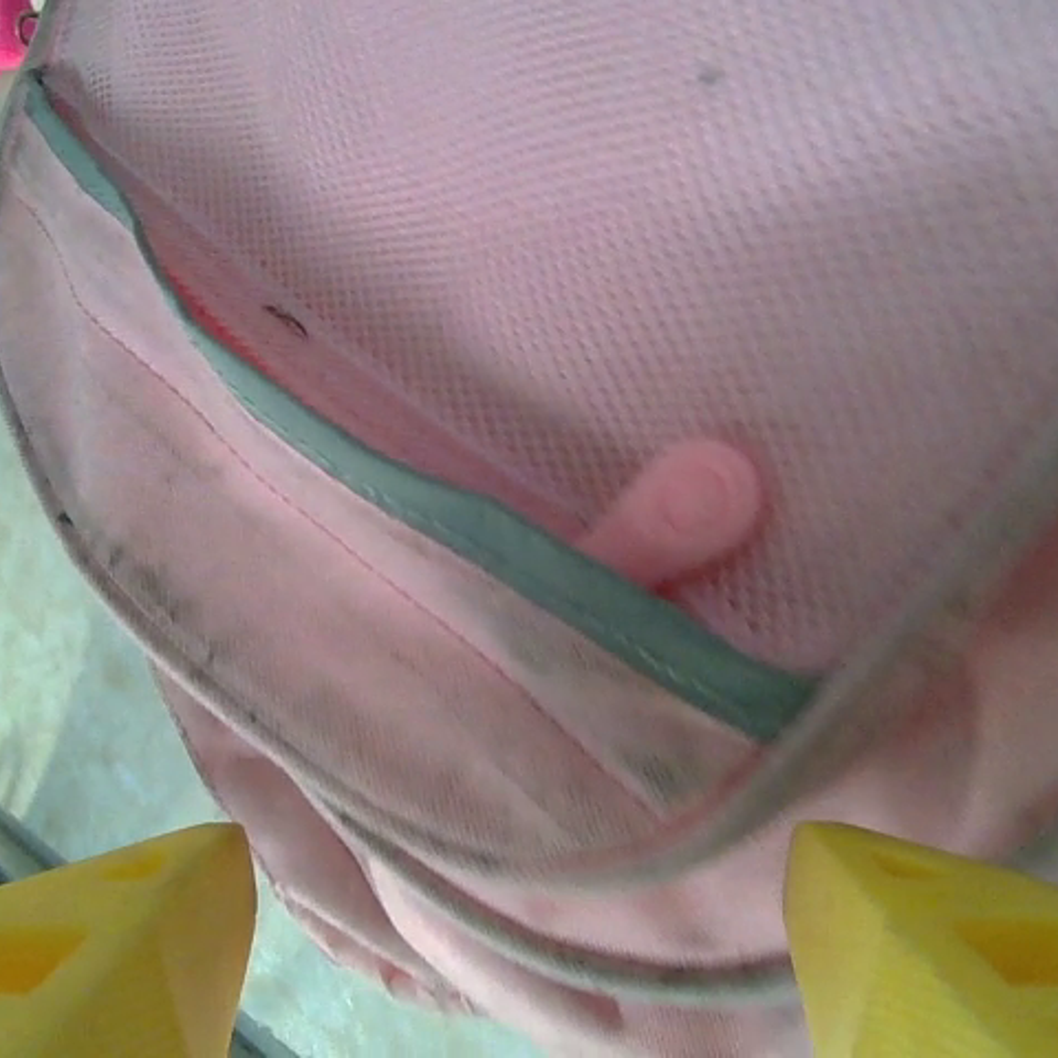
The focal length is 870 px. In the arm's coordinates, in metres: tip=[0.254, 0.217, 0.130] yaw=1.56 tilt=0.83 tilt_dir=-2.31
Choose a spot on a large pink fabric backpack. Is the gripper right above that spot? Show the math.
Large pink fabric backpack: at (613, 441)
Going straight down, the gripper lands at: (641, 818)
Offset right in the image ~ -0.004 m
Offset up in the image ~ 0.050 m
Image right, in the arm's axes = (cos(yaw), sin(yaw)) = (cos(1.56), sin(1.56)) = (0.011, 1.000)
Image up, in the arm's axes = (-sin(yaw), cos(yaw)) = (-1.000, 0.011)
Move = offset right * image right + offset up * image up = -0.004 * (0.011, 1.000) + 0.050 * (-1.000, 0.011) = (-0.050, -0.003) m
Goal = tip + move = (0.254, 0.217) + (-0.050, -0.003) = (0.204, 0.214) m
Length of the move = sqrt((-0.050)**2 + (-0.003)**2) = 0.050 m
Lined up (within 0.02 m)? 0.050 >= 0.02, so no
